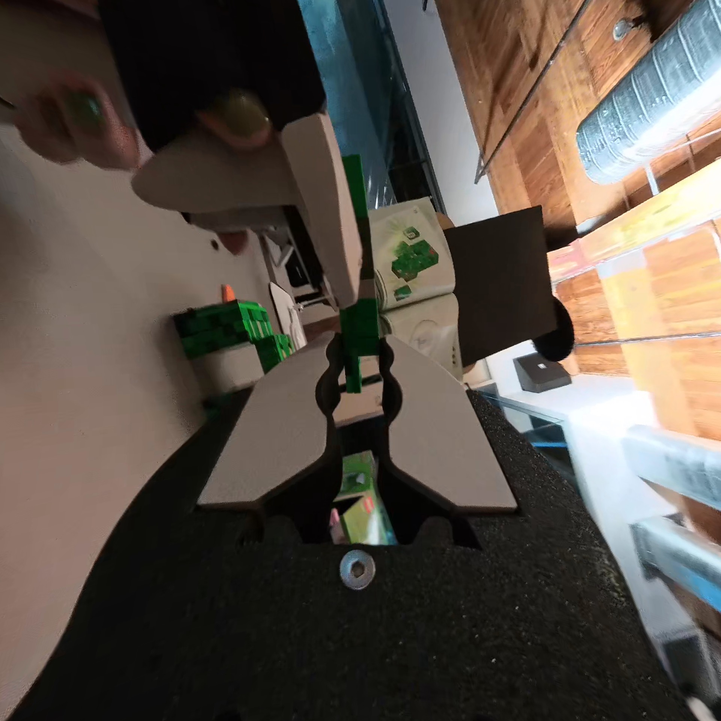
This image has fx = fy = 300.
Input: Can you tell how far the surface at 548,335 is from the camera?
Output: 1731 mm
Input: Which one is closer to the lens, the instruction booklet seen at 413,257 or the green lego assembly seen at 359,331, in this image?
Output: The green lego assembly
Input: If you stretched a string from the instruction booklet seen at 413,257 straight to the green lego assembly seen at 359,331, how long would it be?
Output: 461 mm
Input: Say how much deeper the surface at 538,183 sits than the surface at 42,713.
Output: 3589 mm
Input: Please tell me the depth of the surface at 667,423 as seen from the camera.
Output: 2648 mm
